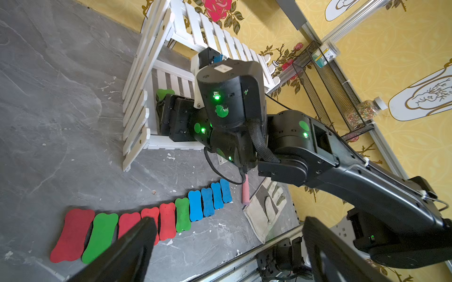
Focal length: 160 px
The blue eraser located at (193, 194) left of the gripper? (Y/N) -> Y
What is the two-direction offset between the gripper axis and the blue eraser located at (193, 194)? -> left: 90 mm, down: 237 mm
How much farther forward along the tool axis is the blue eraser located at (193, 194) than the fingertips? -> 254 mm
